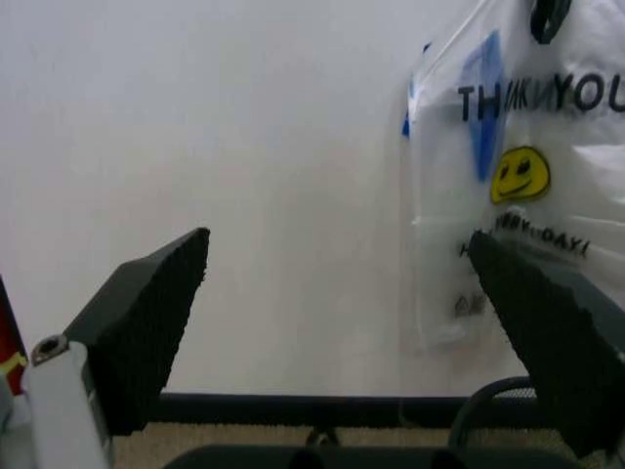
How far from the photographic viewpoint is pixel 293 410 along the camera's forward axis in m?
0.583

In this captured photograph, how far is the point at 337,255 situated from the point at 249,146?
0.180 meters

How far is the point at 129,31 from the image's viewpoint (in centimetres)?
40.8

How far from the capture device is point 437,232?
0.418 m

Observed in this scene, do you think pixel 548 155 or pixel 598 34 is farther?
pixel 548 155

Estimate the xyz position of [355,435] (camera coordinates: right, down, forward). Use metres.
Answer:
(0.080, 0.270, 0.577)

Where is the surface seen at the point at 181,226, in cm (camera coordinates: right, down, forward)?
(-19.9, -1.2, 48.4)

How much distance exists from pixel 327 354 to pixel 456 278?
23.2cm

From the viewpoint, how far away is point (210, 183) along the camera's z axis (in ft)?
1.524

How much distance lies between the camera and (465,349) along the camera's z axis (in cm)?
54.3

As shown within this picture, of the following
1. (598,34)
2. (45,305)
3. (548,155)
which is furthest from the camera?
(45,305)

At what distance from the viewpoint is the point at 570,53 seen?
367 mm

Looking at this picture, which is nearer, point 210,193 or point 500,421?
point 210,193

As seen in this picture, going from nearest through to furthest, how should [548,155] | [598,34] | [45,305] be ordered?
1. [598,34]
2. [548,155]
3. [45,305]

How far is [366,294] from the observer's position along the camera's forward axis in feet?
1.688

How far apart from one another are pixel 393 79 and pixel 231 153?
9.22 inches

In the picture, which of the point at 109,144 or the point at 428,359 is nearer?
the point at 109,144

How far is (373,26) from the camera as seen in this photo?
40.7 centimetres

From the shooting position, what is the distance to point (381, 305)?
20.46 inches

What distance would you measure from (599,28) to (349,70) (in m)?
0.273

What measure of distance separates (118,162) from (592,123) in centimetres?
60.8

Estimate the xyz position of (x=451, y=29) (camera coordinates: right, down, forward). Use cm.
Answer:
(17.0, -18.8, 38.5)

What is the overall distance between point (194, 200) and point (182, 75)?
0.131 m
